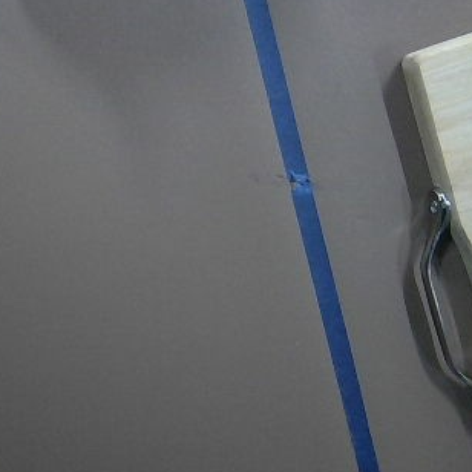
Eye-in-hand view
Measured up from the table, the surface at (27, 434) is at 0.0 in.
